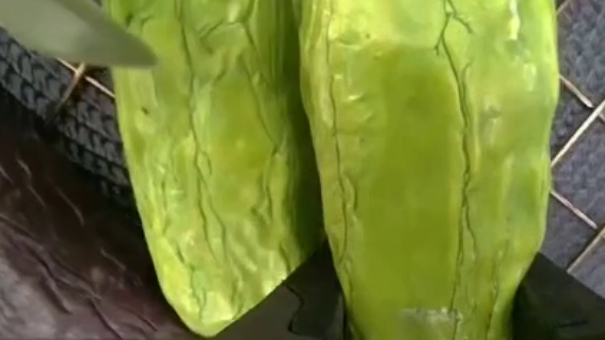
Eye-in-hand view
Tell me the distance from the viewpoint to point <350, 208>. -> roughly 6.7 cm
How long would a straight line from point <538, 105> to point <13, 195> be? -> roughly 10.8 cm
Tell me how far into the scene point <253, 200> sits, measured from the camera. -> roughly 8.9 cm
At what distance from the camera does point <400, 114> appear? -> roughly 6.1 cm
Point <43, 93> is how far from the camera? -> roughly 12.3 cm
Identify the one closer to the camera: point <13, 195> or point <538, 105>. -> point <538, 105>
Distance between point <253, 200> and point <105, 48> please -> roughly 3.5 cm
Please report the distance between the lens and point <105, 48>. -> roughly 7.8 cm
